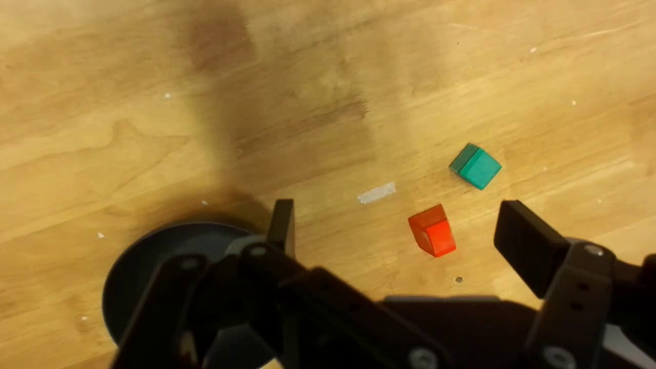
Checking: how far is the orange block at (433,231) from the green block at (476,166)? (Unit: metres) Digits only.
0.079
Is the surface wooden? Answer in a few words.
Yes, it looks wooden.
Is the separation between the spot at (100,278) and the camera under 0.25 meters?
no
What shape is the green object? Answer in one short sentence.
It is a small cube-like block.
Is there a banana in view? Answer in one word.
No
